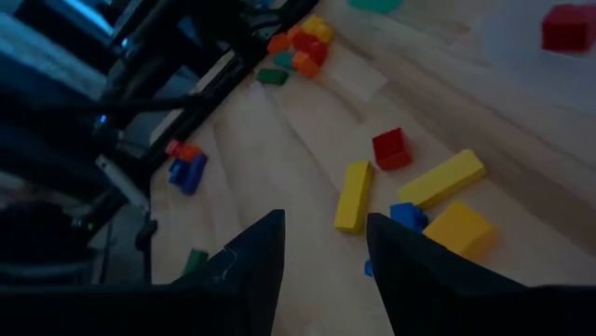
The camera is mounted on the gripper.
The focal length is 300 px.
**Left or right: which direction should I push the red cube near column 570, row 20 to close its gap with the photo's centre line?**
Left

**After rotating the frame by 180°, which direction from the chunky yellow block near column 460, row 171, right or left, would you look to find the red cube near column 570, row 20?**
Left

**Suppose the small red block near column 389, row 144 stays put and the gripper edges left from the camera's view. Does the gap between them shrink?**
No

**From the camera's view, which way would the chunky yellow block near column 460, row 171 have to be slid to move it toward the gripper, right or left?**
Left

